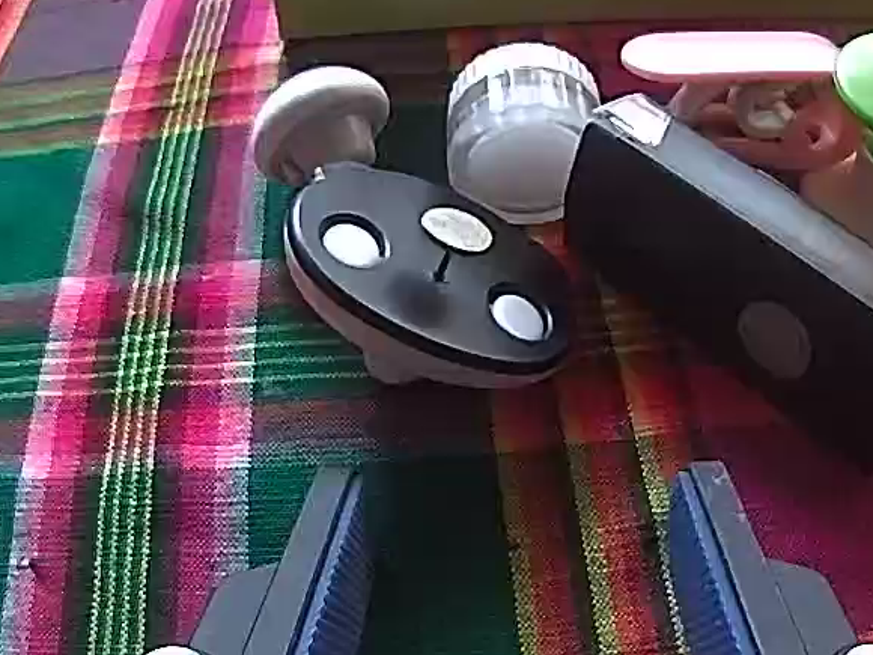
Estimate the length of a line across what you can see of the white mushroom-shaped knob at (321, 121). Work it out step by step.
True size: about 2.4 cm
Opposite edges: (252, 145), (387, 100)
Apparent size = sqrt((387 - 252)^2 + (145 - 100)^2) = 142 px
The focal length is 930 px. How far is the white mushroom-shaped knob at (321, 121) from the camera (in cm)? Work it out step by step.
Depth = focal length * true size / apparent size = 930 * 2.4 / 142 = 15.7 cm
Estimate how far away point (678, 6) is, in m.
0.202
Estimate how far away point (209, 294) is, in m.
0.155
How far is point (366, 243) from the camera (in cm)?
13.0
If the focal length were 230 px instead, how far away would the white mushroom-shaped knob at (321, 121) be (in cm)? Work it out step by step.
Depth = focal length * true size / apparent size = 230 * 2.4 / 142 = 3.9 cm
